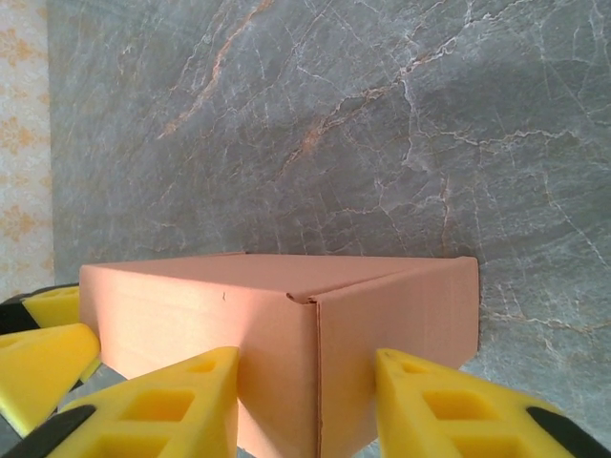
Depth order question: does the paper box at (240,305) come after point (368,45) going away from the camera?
No
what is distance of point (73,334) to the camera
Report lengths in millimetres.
Roughly 153 mm.
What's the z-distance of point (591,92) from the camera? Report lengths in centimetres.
13 cm, roughly.
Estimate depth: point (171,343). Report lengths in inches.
5 in from the camera.
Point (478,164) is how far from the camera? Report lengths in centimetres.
The camera is 15 cm from point (478,164).
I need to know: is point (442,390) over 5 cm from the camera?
Yes
